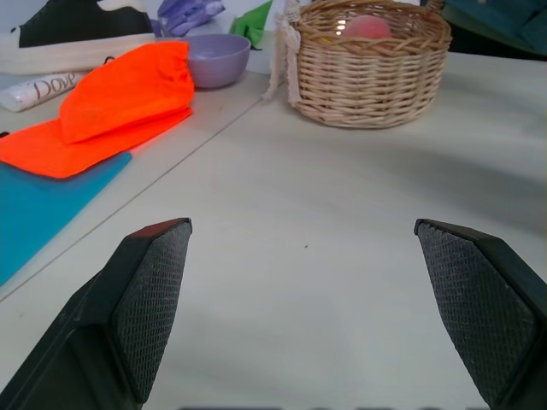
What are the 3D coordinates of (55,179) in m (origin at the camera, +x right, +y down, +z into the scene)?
(-0.219, -0.026, 0.339)

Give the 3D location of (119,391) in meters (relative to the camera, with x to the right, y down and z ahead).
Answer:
(-0.029, 0.036, 0.064)

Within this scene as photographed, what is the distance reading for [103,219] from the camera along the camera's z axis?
0.958 feet

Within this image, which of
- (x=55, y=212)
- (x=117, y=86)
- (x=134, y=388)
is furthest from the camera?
(x=117, y=86)

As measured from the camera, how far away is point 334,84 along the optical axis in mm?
378

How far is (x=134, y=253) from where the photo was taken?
0.072 m

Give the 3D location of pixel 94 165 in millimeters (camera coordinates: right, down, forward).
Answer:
(-190, -43, 357)

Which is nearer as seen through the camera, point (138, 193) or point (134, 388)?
point (134, 388)

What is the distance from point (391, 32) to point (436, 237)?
0.471 m

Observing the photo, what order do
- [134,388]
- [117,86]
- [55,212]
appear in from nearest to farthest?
[134,388] < [55,212] < [117,86]

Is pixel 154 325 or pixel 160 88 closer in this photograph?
pixel 154 325

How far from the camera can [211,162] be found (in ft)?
1.172

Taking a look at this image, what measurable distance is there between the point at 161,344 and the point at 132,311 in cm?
1.6

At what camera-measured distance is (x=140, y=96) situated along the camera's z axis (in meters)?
0.424

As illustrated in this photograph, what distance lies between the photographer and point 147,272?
2.80 inches

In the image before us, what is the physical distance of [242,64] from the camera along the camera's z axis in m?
0.511

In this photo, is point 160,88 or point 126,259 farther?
point 160,88

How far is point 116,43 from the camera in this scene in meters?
0.522

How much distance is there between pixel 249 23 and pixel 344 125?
0.467m

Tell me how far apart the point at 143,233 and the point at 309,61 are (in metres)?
0.352

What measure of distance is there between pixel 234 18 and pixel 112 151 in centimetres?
48.3

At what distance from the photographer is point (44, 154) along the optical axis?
14.42 inches
